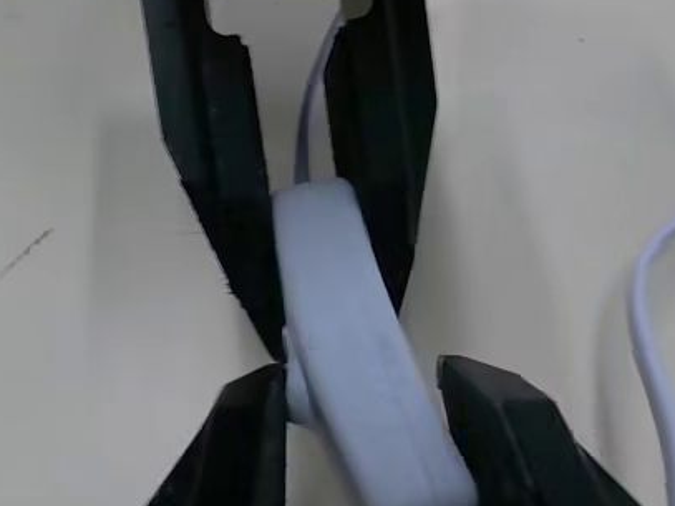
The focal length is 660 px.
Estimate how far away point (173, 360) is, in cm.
16.0
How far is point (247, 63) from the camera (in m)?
0.11
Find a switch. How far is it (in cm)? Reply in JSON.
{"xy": [359, 365], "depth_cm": 8.4}
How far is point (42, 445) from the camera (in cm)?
15.0
